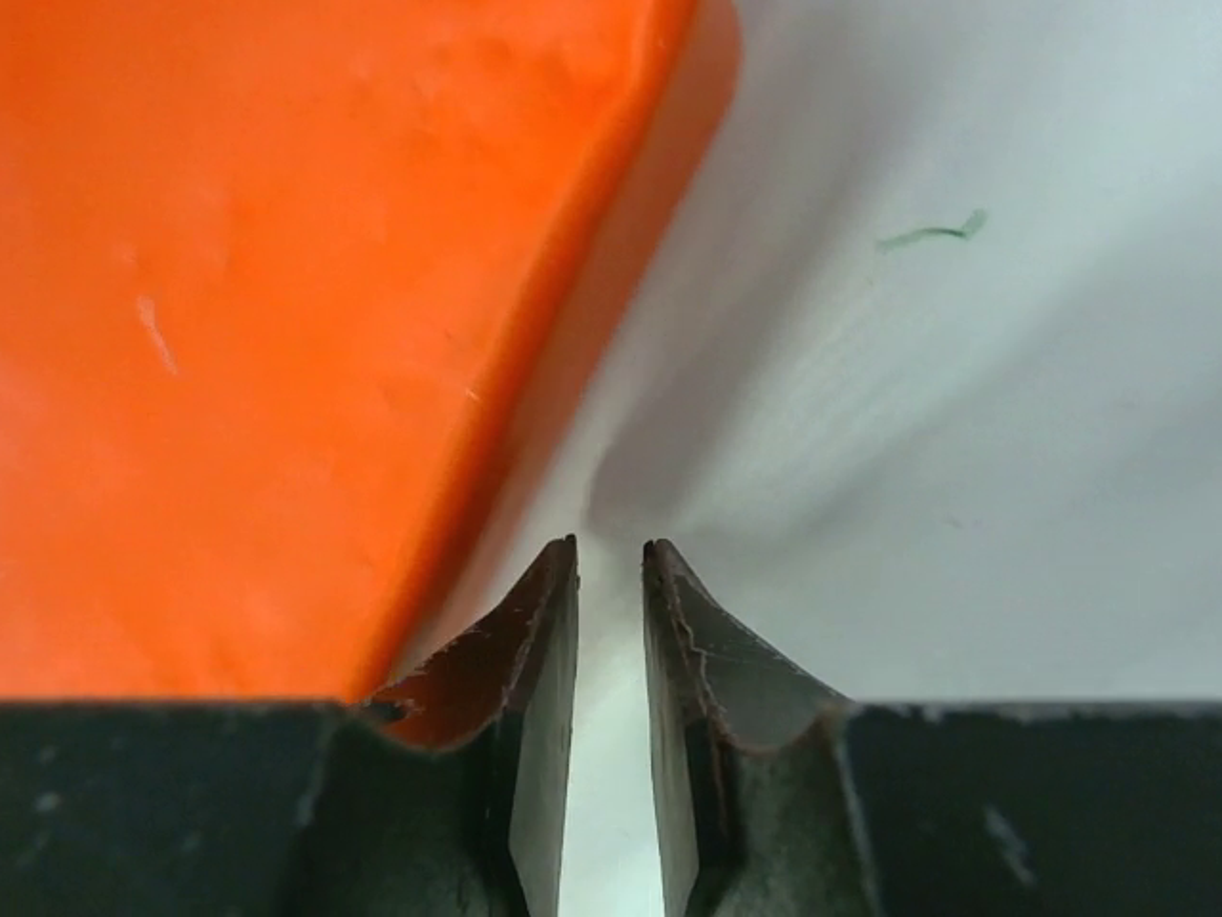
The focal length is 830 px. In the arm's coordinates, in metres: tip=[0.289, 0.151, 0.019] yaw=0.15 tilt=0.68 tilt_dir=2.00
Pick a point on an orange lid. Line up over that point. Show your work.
Orange lid: at (235, 237)
Spot straight below the gripper: (622, 532)
Error right in the image ≈ -0.043 m
Error up in the image ≈ 0.055 m
Image right, in the arm's axes = (cos(yaw), sin(yaw)) = (cos(0.15), sin(0.15)) = (0.989, 0.149)
Image up, in the arm's axes = (-sin(yaw), cos(yaw)) = (-0.149, 0.989)
Move = error right × image right + error up × image up = -0.043 × (0.989, 0.149) + 0.055 × (-0.149, 0.989) = (-0.051, 0.048) m
Goal = tip + move = (0.289, 0.151) + (-0.051, 0.048) = (0.238, 0.199) m
Distance to move = √((-0.051)² + 0.048²) = 0.070 m
Lined up before moving (within 0.02 m)? 0.070 ≥ 0.02, so no
